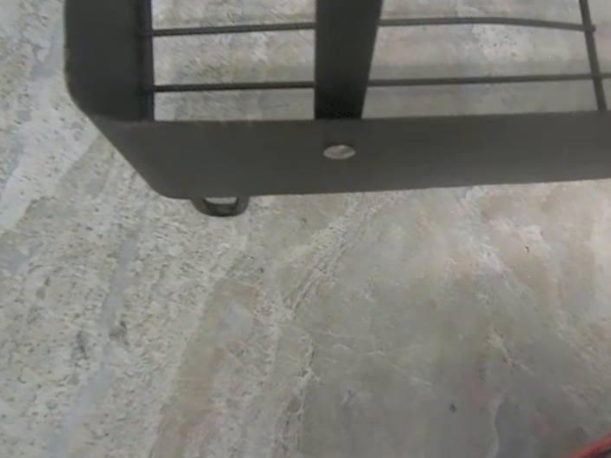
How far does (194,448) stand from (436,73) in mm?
149

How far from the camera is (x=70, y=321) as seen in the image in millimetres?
207

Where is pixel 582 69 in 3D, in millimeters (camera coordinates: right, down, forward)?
(111, -60, 218)

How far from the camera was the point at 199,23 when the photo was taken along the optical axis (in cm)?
22.8

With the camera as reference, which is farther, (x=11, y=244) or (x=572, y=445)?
(x=11, y=244)

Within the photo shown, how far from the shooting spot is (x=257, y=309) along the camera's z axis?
0.670 ft

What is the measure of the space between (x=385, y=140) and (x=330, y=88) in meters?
0.02

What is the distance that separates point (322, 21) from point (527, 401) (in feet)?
0.47

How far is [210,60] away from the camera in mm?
225

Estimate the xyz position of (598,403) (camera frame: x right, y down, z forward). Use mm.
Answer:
(105, 59, 190)

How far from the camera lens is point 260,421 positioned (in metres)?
0.20

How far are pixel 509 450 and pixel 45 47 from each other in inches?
8.04

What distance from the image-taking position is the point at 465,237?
0.21 metres

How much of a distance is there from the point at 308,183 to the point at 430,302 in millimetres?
61

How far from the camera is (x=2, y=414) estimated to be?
0.20 metres

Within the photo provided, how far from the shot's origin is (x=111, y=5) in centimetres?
17.7

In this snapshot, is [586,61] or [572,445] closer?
[572,445]

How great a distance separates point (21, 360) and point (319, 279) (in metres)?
0.09

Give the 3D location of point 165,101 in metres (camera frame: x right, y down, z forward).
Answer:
(-0.044, -0.040, 0.222)

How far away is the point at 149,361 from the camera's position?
0.20m

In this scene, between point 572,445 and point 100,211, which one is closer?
point 572,445
